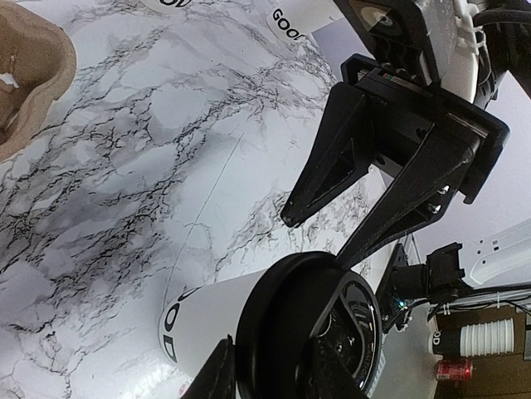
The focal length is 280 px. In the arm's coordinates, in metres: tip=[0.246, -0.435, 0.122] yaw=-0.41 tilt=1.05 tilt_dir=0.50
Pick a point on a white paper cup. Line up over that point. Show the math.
White paper cup: pixel (294, 18)
Going straight down, the gripper lands at: (273, 351)
Gap right in the image ≈ 0.129 m
Gap up in the image ≈ 0.394 m
Image right, in the arm's axes = (cos(yaw), sin(yaw)) = (cos(-0.41), sin(-0.41)) = (0.917, -0.399)
Image up, in the arm's axes = (-sin(yaw), cos(yaw)) = (0.399, 0.917)
Move = gap right * image right + gap up * image up = 0.129 * (0.917, -0.399) + 0.394 * (0.399, 0.917) = (0.275, 0.310) m
Goal = tip + move = (0.246, -0.435) + (0.275, 0.310) = (0.521, -0.125) m
Distance to move = sqrt(0.275^2 + 0.310^2) = 0.414 m
Already lined up (within 0.02 m)? 0.414 >= 0.02, so no
